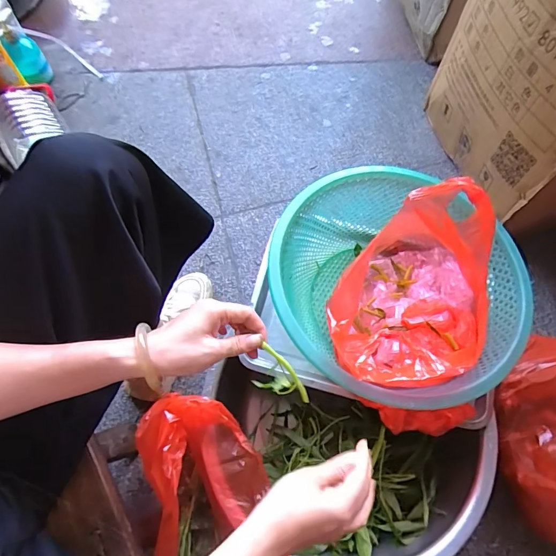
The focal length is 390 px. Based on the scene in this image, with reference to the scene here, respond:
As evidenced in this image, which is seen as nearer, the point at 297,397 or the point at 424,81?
the point at 297,397

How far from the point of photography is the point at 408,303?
0.57 m

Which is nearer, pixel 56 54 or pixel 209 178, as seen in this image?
pixel 209 178

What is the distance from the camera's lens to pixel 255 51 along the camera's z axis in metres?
1.03

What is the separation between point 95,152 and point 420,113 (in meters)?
0.86

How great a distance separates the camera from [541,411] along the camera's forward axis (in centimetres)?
56.3

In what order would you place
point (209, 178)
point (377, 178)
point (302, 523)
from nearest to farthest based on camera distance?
point (302, 523)
point (377, 178)
point (209, 178)

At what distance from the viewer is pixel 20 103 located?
2.664ft

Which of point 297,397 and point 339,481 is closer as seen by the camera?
point 339,481

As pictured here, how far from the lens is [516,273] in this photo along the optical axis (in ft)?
1.76

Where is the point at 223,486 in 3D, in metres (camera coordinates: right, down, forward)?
(-0.075, 0.283, 0.529)

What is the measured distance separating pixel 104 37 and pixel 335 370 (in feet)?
3.51

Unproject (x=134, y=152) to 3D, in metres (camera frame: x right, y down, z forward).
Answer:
(-0.151, -0.132, 0.409)

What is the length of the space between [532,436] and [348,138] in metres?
0.71

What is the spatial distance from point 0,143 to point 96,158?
0.69 m

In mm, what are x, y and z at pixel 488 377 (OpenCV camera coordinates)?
(250, 119, 461)

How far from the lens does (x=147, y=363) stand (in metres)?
0.34

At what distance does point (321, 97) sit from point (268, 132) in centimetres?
17.7

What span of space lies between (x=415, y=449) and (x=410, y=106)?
0.81 m

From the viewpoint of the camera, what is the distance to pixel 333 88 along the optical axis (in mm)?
1009

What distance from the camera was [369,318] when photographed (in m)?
0.59

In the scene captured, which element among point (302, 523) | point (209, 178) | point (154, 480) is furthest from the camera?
point (209, 178)

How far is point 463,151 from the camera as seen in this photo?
0.85 m
